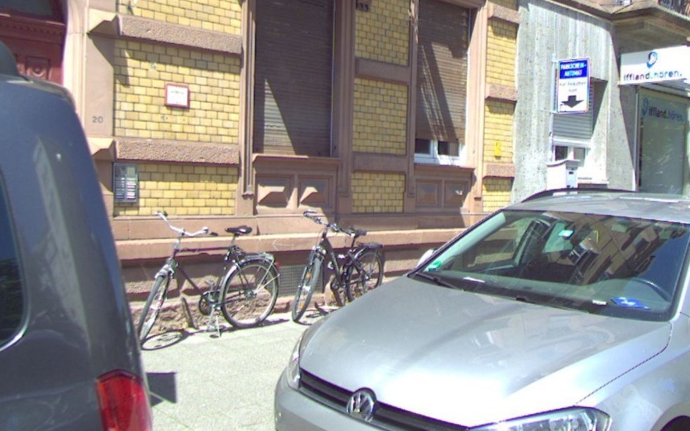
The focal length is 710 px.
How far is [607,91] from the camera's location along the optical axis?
12.1 metres

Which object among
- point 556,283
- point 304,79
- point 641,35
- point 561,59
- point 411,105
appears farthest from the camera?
point 641,35

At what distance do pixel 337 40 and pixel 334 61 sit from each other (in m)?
0.27

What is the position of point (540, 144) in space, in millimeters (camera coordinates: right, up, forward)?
(3110, 1085, 11312)

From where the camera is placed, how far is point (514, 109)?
10267 millimetres

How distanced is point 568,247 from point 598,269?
240 millimetres

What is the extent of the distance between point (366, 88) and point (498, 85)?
251 centimetres

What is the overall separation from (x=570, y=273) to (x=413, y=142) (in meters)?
6.58

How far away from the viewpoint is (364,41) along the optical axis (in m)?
8.24

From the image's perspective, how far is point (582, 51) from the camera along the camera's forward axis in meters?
11.4

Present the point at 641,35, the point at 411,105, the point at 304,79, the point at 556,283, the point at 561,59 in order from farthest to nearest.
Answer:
the point at 641,35 → the point at 561,59 → the point at 411,105 → the point at 304,79 → the point at 556,283

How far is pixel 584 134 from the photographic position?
473 inches

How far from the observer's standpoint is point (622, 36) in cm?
1231

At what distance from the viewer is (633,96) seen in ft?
41.4

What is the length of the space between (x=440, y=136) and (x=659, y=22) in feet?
17.2

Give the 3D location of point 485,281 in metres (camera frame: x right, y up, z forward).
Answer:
(0.91, -0.41, 4.60)

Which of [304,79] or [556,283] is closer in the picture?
[556,283]

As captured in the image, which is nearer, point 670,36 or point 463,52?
point 463,52

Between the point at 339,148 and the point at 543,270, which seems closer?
the point at 543,270

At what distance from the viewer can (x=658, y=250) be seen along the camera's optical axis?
10.2 ft

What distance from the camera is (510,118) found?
10204 mm

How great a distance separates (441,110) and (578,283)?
5386 mm

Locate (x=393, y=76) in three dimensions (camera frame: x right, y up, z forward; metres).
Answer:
(0.61, 1.64, 8.68)
